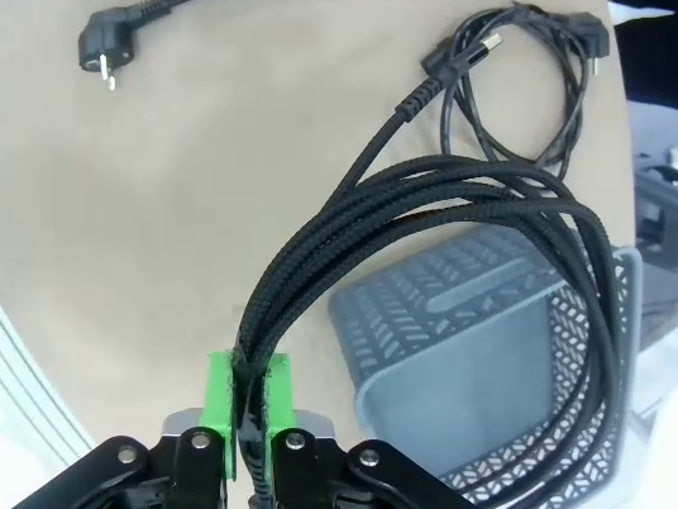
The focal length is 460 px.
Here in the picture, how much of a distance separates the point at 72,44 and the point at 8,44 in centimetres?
5.4

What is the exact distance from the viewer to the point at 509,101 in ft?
1.14

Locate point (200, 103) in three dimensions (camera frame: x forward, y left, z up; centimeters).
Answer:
(29.6, 9.4, 10.4)

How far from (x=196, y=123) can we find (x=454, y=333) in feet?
0.72

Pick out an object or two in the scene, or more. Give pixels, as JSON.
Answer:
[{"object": "cable", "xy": [330, 242]}]

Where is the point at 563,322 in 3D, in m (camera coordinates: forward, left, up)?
(0.410, -0.219, -0.065)

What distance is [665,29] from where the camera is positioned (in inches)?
20.70

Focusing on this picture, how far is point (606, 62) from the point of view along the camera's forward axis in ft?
1.16

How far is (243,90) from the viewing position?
30.0 centimetres

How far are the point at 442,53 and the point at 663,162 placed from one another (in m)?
1.69

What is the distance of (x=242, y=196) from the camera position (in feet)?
1.07

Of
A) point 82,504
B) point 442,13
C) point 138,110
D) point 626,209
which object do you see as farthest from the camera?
point 626,209

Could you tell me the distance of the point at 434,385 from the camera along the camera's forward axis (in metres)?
0.43

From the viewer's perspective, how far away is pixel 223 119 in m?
0.30

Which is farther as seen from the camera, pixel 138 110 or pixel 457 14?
pixel 457 14

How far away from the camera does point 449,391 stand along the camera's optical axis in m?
0.44

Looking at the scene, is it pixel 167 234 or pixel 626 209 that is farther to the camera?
pixel 626 209

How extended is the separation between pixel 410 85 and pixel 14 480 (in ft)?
2.48
